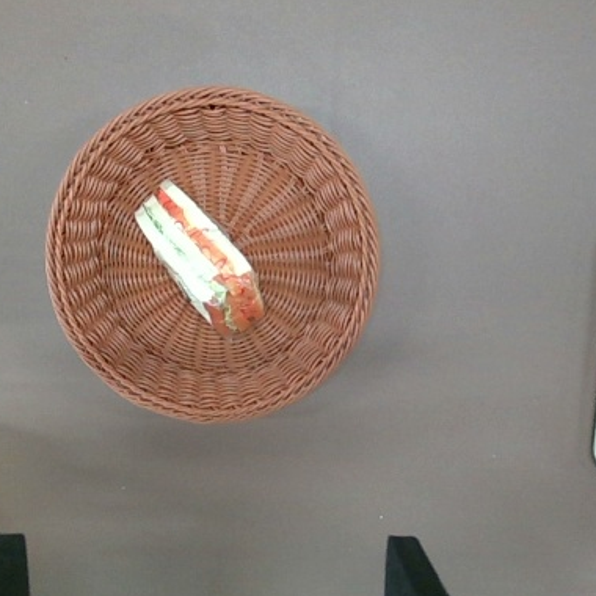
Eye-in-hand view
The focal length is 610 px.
[request] what's the side-to-side gap from the fingers to the sandwich at (x=199, y=256)
[reply] From here, 3.1 cm left.
[request] Quick one: depth of the sandwich at (x=199, y=256)?
[reply] Roughly 48.4 cm.
